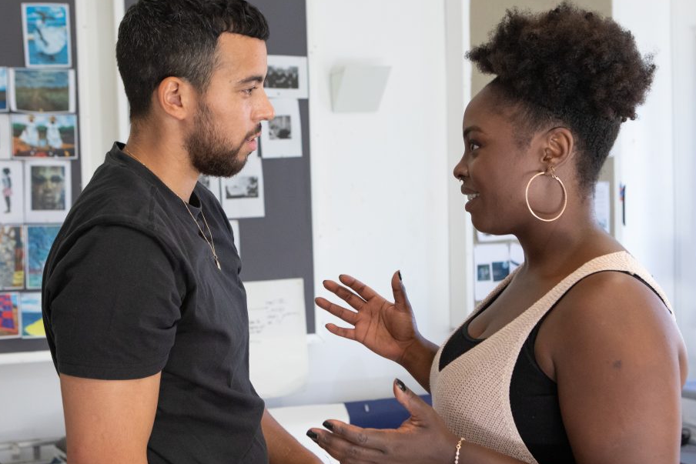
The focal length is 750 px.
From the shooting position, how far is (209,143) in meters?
1.35

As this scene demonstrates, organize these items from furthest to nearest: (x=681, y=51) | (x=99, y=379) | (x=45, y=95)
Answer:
(x=681, y=51) > (x=45, y=95) > (x=99, y=379)

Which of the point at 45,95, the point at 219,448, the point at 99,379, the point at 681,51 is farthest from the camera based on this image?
the point at 681,51

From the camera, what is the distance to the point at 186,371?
1220mm

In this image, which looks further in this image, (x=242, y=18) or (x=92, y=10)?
(x=92, y=10)

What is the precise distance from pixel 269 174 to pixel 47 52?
3.70 feet

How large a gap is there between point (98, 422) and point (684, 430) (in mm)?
4423

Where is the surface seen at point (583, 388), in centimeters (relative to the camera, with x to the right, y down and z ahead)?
(35, 23, 112)

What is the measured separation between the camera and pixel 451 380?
4.43ft

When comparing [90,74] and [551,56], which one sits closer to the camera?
[551,56]

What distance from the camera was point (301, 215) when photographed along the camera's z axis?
3.66m

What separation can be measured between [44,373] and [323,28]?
217 cm

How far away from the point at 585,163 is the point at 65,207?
263 cm

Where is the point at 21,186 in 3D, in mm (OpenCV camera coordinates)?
(-1440, -201, 3303)

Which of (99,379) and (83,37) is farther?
(83,37)

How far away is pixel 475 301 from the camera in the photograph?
4.08m

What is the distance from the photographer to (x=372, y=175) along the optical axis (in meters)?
3.97

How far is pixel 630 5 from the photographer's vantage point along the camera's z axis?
15.1 feet

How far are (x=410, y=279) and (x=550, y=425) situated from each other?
113 inches

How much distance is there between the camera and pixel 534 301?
1301 millimetres

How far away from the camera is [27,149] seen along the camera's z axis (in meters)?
3.30

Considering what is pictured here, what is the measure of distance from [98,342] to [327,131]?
2.92 meters

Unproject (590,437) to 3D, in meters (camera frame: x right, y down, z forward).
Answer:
(0.36, 0.31, 1.11)
